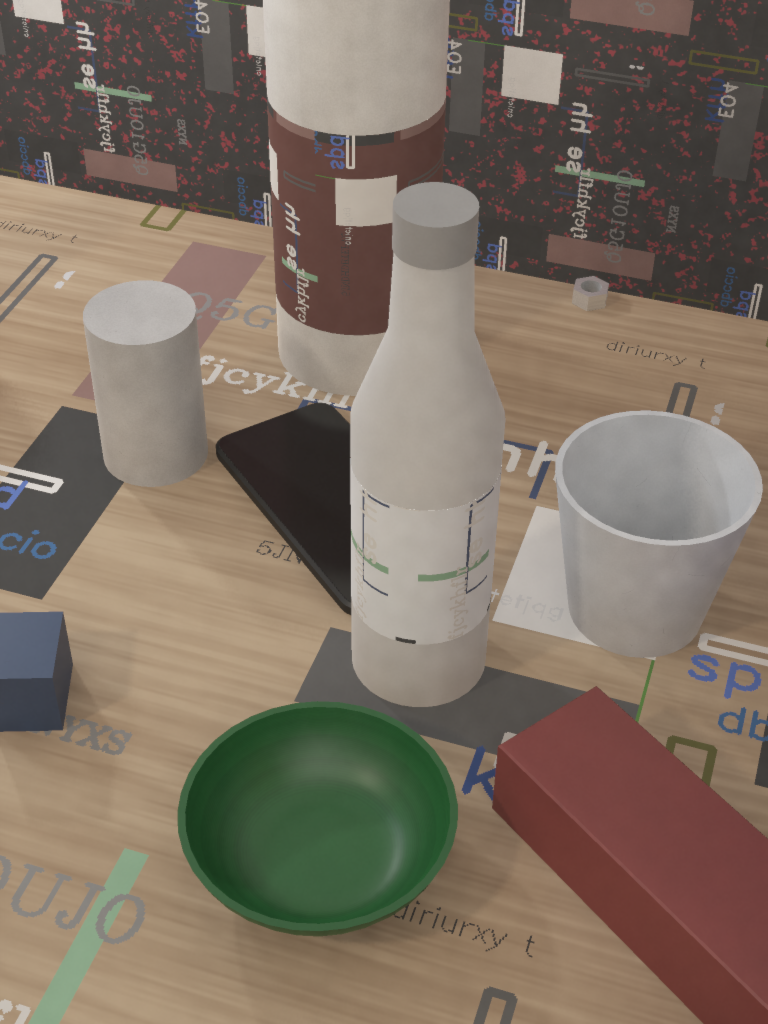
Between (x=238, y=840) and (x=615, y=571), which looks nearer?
(x=238, y=840)

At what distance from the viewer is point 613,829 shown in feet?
1.85

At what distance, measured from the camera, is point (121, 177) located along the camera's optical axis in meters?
1.17

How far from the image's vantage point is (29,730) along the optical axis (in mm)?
649

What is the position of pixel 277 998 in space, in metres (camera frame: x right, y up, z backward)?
(-0.039, -0.178, -0.558)

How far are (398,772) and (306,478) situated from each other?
194 mm

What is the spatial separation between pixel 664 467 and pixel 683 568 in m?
0.08

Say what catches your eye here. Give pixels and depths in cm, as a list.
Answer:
- cup (650, 499): 70.5 cm
- bottle (426, 466): 56.9 cm

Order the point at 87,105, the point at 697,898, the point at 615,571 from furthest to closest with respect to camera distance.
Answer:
the point at 87,105, the point at 615,571, the point at 697,898

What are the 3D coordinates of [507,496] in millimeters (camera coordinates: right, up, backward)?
(62, 8, -764)

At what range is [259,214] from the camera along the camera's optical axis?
1154 millimetres

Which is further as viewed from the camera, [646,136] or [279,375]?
[646,136]

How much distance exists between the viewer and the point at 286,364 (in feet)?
2.75

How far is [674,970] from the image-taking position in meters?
0.55

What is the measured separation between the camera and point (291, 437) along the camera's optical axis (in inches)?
30.83

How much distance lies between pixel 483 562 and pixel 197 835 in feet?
0.51

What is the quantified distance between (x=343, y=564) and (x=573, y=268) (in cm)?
45.8

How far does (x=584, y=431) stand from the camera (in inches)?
26.49
